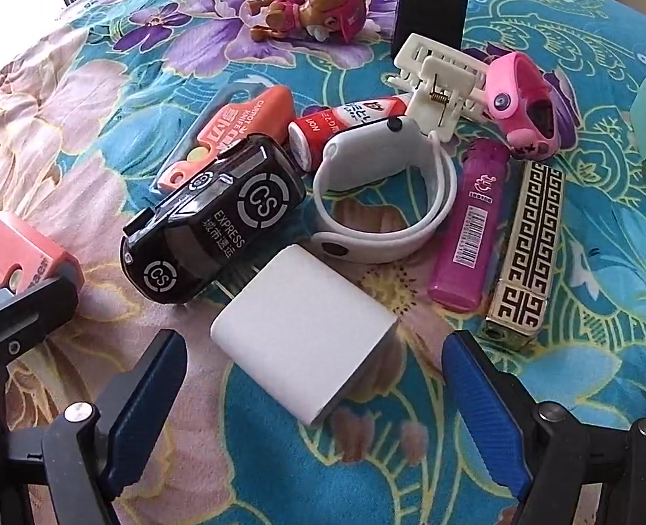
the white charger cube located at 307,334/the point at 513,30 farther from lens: The point at 513,30.
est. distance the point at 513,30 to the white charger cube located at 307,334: 26 cm.
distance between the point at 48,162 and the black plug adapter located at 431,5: 24 cm.
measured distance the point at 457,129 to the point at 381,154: 6 cm.
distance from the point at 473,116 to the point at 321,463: 15 cm.
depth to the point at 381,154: 14 cm.
